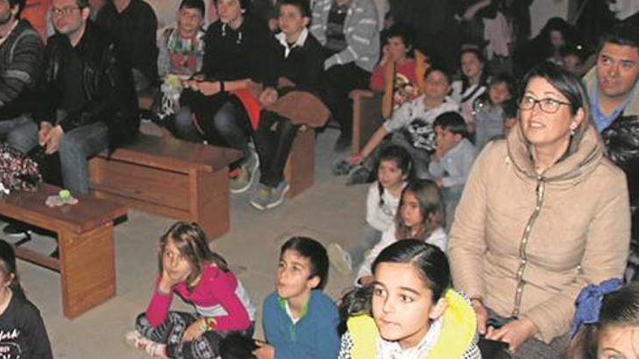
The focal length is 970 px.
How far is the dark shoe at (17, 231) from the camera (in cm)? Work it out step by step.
Edge pixels: (3, 229), (32, 231)
Actual span across the line of sight ≈ 17.3 cm
Apparent span = √((32 − 3)² + (231 − 229)²) = 29 px
Distance = focal length × actual span / apparent span = 970 × 17.3 / 29 = 578.7 cm
